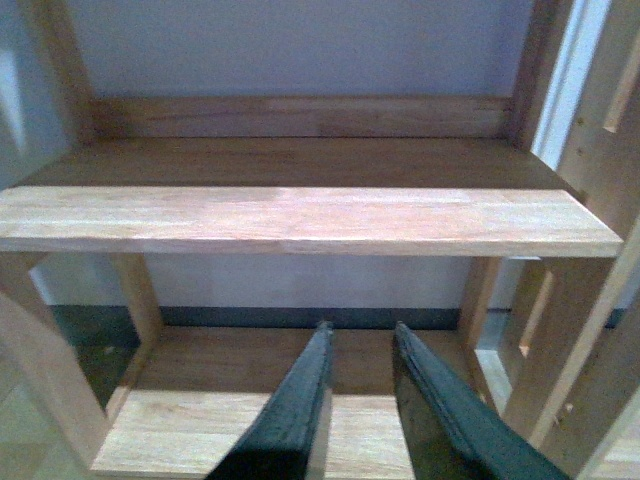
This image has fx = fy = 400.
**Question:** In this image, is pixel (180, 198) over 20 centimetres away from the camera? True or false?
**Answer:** true

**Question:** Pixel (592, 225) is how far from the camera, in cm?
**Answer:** 37.1

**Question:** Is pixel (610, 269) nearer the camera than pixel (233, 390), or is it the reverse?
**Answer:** pixel (610, 269)

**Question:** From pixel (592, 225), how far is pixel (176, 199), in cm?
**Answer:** 41.7

